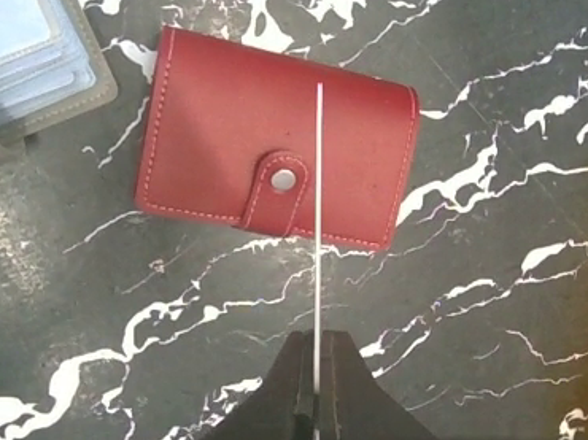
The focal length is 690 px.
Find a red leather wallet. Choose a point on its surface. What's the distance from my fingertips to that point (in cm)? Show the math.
Where the fingertips would meet: at (319, 344), depth ≈ 14.9 cm
Red leather wallet: at (226, 161), depth ≈ 26.2 cm
Forward = object depth - fingertip depth = 26.2 - 14.9 = 11.3 cm
Right of the fingertips ≈ -3.7 cm
Down from the fingertips ≈ -5.5 cm
Total distance = √(forward² + right² + down²) = √(11.3² + (-3.7)² + (-5.5)²) = 13.1 cm
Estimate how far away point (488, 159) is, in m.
0.33
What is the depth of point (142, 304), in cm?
30.1
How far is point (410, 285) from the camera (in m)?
0.33
